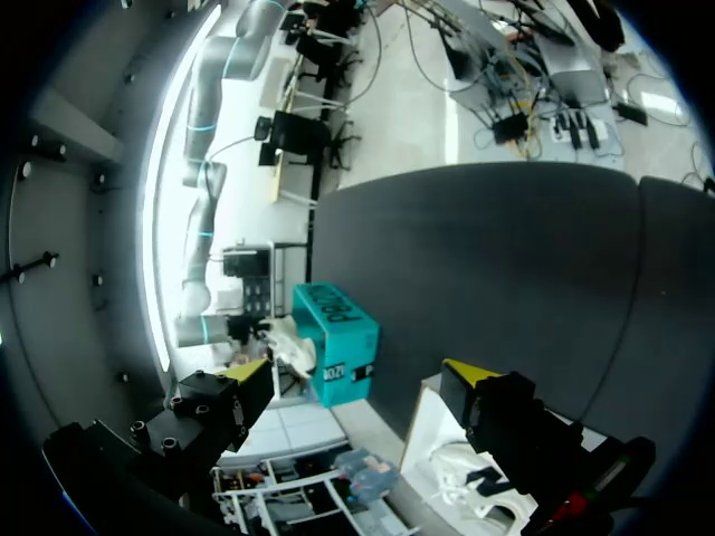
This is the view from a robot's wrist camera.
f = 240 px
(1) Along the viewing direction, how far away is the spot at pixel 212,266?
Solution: Somewhere near 107.1 inches.
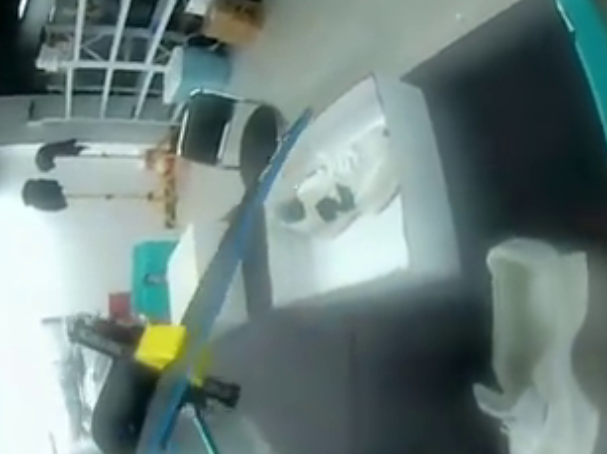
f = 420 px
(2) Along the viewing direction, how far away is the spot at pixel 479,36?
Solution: Somewhere near 20.3 inches.
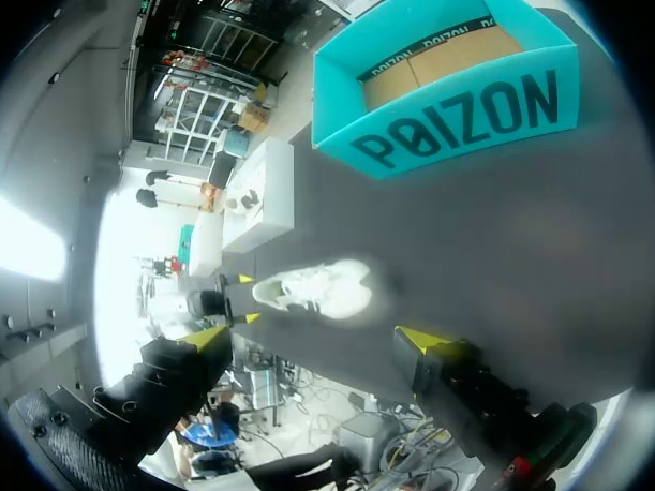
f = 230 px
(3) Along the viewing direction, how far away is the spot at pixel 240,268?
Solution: Somewhere near 35.8 inches.
